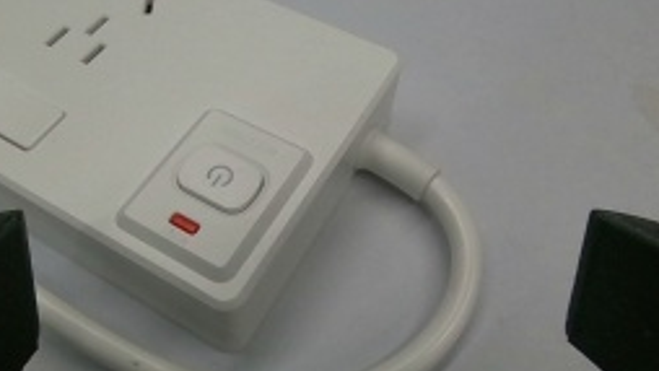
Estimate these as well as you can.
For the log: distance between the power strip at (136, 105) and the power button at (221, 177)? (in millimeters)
32

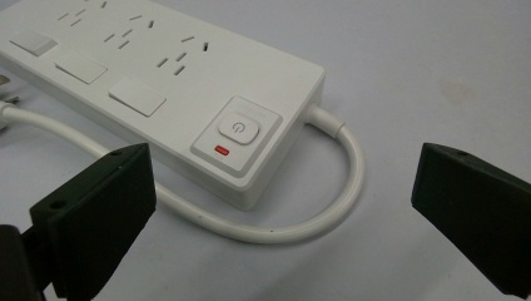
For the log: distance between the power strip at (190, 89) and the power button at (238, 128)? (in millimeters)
38

